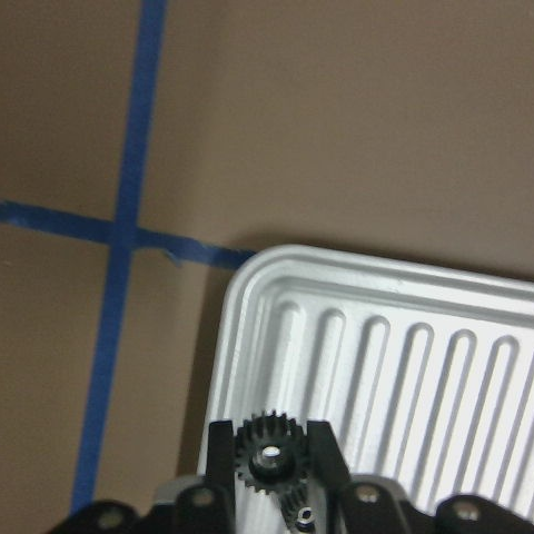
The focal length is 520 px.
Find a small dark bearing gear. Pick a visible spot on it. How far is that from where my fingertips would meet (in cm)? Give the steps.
Where the fingertips would meet: pixel (269, 453), depth: about 16.0 cm
Small dark bearing gear: pixel (272, 445), depth: about 14.2 cm
Forward = object depth - fingertip depth = 14.2 - 16.0 = -1.8 cm
Right of the fingertips: about -0.1 cm
Down from the fingertips: about -0.9 cm
Total distance = sqrt(forward^2 + right^2 + down^2) = sqrt((-1.8)^2 + (-0.1)^2 + (-0.9)^2) = 2.0 cm
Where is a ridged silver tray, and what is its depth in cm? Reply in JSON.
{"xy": [443, 373], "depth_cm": 23.6}
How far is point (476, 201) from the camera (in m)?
0.224
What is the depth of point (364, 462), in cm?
24.3
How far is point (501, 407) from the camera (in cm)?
24.1
